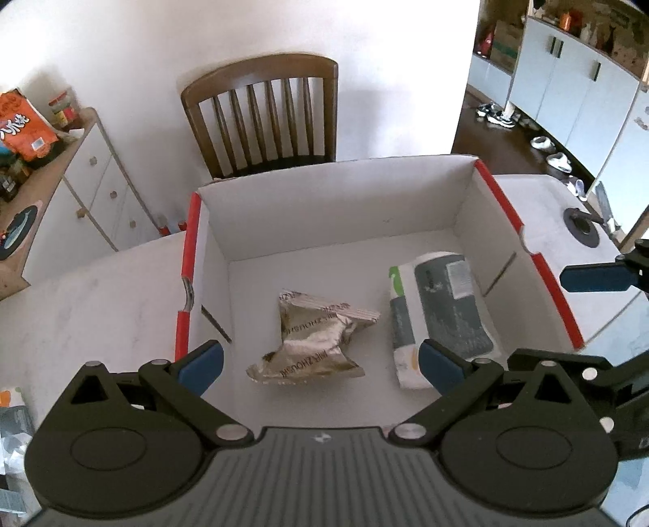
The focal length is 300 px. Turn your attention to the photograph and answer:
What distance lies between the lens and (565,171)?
147.3 centimetres

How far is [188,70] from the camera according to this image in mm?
631

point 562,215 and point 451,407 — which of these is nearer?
point 451,407

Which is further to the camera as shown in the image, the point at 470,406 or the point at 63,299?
the point at 63,299

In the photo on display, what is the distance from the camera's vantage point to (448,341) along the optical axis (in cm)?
20.9

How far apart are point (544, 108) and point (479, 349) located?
87.80 inches

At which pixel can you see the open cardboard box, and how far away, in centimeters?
(406, 211), 29.3 centimeters

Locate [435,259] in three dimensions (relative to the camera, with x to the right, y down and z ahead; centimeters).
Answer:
(9.5, -0.7, 24.0)

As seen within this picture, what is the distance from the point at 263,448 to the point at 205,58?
0.876 metres

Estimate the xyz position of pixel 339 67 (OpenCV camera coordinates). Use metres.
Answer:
(0.054, -0.590, 0.749)

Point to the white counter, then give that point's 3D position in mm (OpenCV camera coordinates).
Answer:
[81,292], at (-312, 31, 304)

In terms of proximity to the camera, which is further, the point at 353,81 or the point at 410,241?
the point at 353,81

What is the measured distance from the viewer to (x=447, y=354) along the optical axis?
103 mm

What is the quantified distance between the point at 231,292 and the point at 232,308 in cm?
1.9

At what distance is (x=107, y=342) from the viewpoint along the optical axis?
0.874 ft

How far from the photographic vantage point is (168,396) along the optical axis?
0.067m

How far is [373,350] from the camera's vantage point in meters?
0.257

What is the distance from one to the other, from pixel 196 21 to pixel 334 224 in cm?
70.5

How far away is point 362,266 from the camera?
30.6 centimetres
